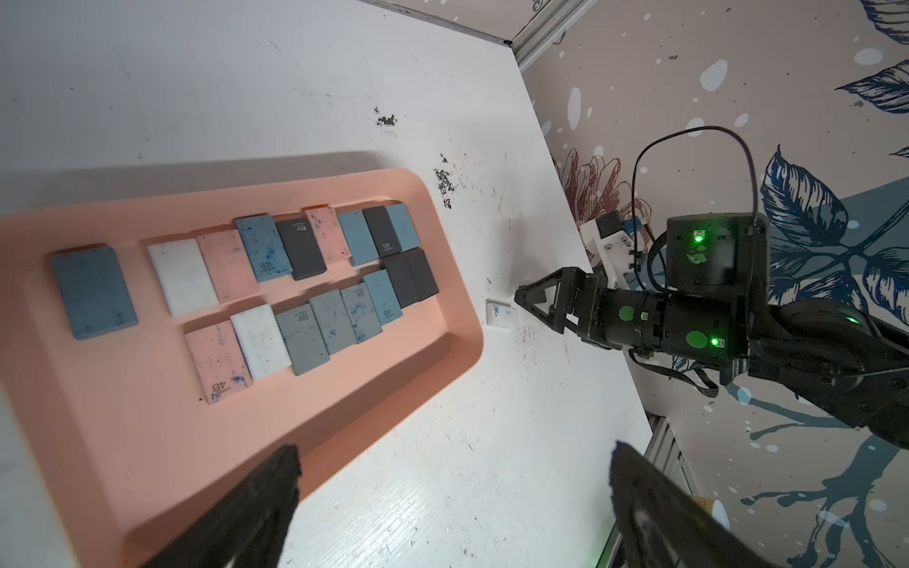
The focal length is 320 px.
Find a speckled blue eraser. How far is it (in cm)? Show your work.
Position in the image: (86, 270)
Opposite edges: (81, 250), (107, 332)
Size in pixels = sqrt((107 - 81)**2 + (332 - 250)**2) = 86 px
Actual size ~ 4.5 cm
Depth = focal length * actual size / size in pixels = 320 * 4.5 / 86 = 16.7 cm
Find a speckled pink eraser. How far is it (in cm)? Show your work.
Position in the image: (323, 219)
Opposite edges: (319, 208), (339, 261)
Size in pixels = sqrt((339 - 319)**2 + (261 - 208)**2) = 57 px
Actual size ~ 4.6 cm
Depth = focal length * actual size / size in pixels = 320 * 4.6 / 57 = 25.8 cm
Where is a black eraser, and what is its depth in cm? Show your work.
Position in the image: (377, 214)
Opposite edges: (373, 207), (391, 254)
Size in pixels = sqrt((391 - 373)**2 + (254 - 207)**2) = 50 px
Actual size ~ 4.5 cm
Depth = focal length * actual size / size in pixels = 320 * 4.5 / 50 = 28.8 cm
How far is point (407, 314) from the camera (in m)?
0.312
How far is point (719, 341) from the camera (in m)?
0.269
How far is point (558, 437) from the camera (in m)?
0.414
